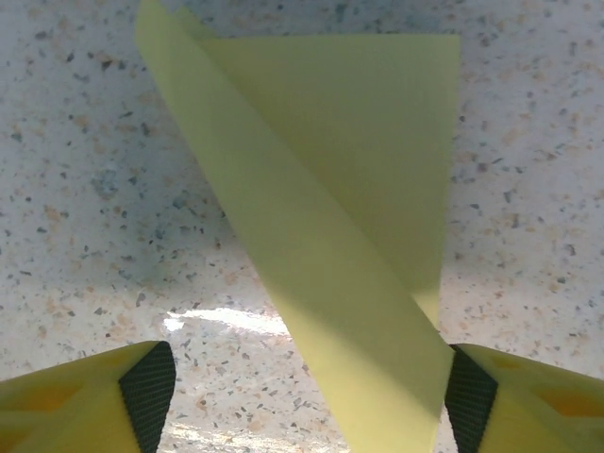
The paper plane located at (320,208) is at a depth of 8.5 cm.
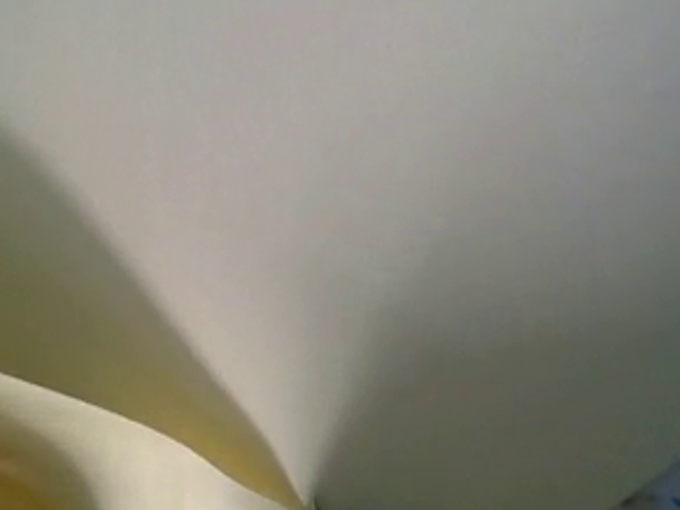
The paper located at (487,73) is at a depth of 6.7 cm.
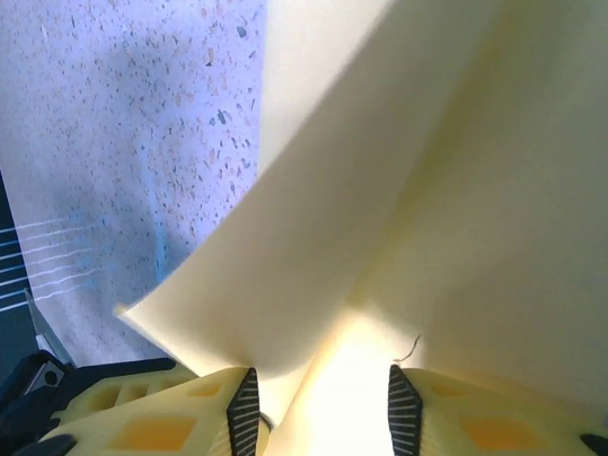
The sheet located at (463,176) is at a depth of 7.8 cm.
